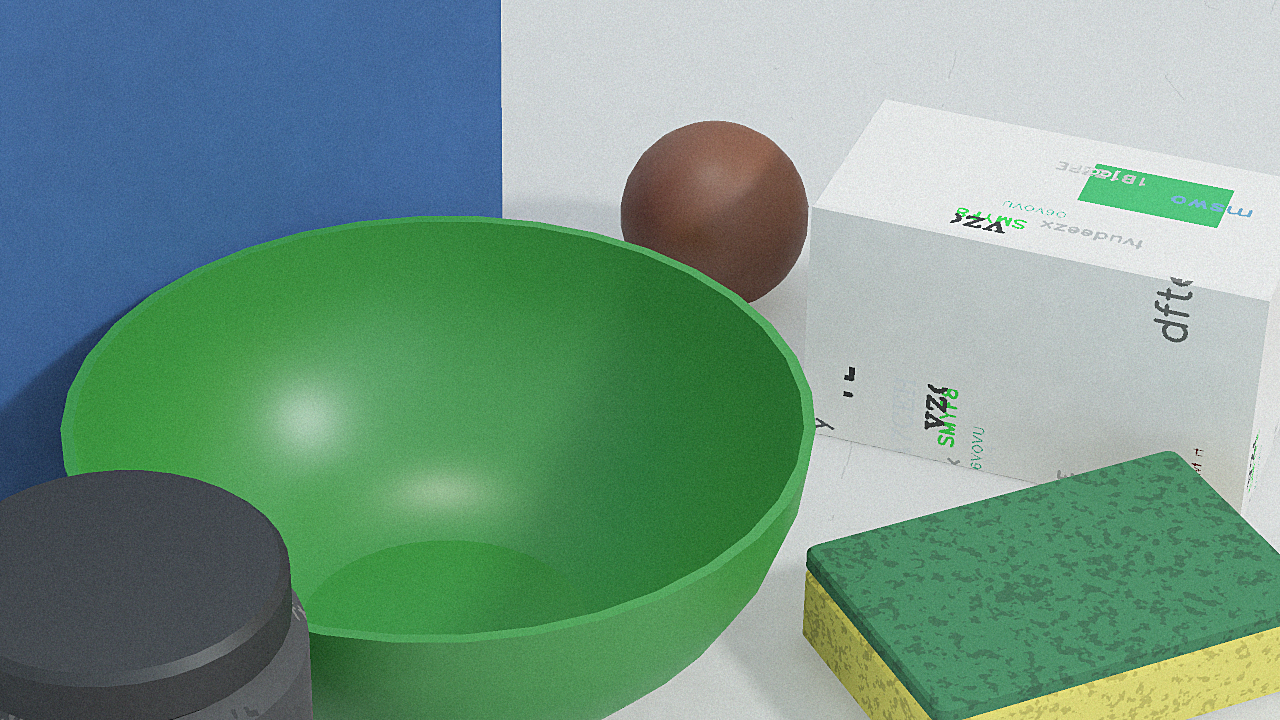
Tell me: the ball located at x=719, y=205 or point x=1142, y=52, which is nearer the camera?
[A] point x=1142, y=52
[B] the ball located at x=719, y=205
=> [B]
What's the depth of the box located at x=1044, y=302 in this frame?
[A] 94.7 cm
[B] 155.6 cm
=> [A]
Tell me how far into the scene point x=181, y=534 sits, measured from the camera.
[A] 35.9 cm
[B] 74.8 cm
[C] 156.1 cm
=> [B]
